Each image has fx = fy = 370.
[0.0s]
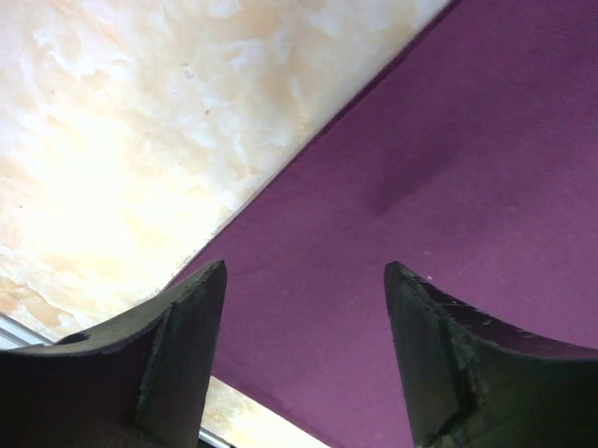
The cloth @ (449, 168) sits 15.3 cm from the camera.
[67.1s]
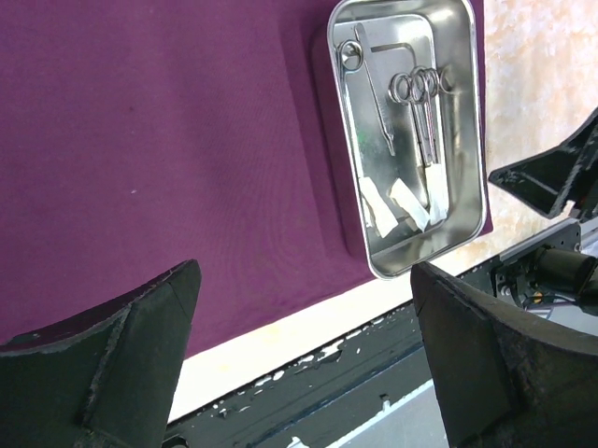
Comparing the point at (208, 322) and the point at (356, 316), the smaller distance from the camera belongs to the point at (208, 322).
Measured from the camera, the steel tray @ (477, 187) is 38.8 cm away.
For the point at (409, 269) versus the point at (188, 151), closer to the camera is the point at (188, 151).
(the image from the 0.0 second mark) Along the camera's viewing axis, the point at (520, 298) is 18.2 cm out.
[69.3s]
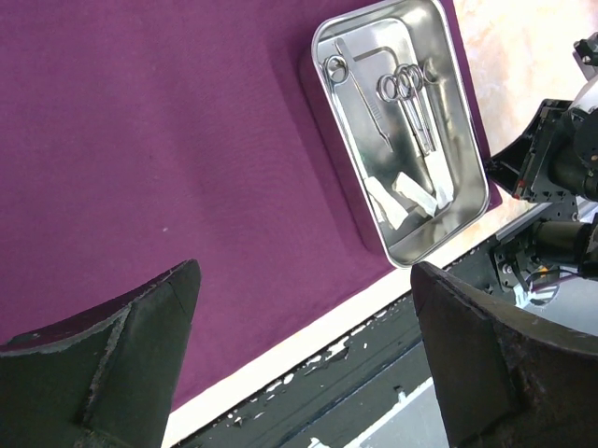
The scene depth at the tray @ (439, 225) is 43.0 cm.
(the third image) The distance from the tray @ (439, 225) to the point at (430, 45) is 20.1 cm.
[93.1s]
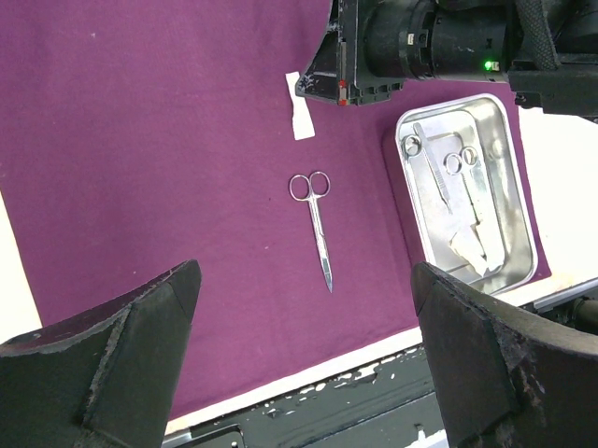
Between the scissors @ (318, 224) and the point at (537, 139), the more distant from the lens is the point at (537, 139).
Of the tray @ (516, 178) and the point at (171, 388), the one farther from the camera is the tray @ (516, 178).
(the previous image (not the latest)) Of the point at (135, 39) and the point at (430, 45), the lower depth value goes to the point at (135, 39).
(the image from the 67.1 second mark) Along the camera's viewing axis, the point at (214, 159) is 29.0 cm out.
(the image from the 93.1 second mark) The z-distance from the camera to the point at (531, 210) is 51.3 cm.
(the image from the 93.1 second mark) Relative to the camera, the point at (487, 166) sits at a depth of 48.5 cm.
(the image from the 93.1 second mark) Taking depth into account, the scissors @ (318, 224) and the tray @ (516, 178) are 26.0 cm apart.
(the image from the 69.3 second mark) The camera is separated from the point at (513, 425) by 7.7 cm.
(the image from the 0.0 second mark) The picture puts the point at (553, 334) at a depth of 19.1 cm.
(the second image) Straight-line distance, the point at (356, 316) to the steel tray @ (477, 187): 19.0 cm.
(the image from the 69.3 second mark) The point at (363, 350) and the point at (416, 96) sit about 28.8 cm from each other.
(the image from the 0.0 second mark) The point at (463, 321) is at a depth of 8.4 cm.
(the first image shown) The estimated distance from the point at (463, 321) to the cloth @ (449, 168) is 8.6 cm.
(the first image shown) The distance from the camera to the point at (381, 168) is 15.7 cm.
